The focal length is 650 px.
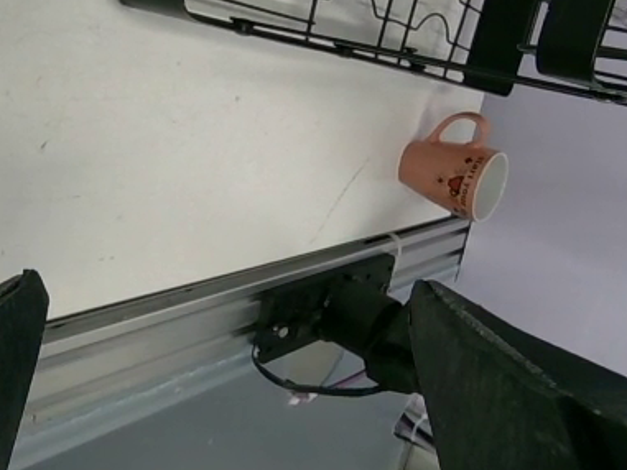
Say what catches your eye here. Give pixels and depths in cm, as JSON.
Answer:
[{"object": "pink mug", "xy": [455, 163], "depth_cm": 61.0}]

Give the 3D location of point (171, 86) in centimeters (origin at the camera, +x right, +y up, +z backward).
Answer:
(-8.8, 9.2, -39.0)

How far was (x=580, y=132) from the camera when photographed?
0.743m

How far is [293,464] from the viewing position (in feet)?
2.304

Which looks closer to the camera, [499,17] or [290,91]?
[290,91]

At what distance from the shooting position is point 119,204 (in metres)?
0.391

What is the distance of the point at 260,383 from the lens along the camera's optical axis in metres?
0.590

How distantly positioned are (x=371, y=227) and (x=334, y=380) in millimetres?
174

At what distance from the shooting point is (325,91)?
51.4cm

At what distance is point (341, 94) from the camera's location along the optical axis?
533mm

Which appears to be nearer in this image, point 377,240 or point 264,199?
point 264,199

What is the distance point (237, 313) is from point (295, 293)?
2.38 inches

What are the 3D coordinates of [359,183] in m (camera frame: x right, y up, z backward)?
(0.042, 0.048, -0.605)

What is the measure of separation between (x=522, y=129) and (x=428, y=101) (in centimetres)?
18.3

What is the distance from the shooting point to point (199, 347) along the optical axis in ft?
1.647

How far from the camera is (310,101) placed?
50.3 cm

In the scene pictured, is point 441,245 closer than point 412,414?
Yes

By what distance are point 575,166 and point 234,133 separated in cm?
46.4
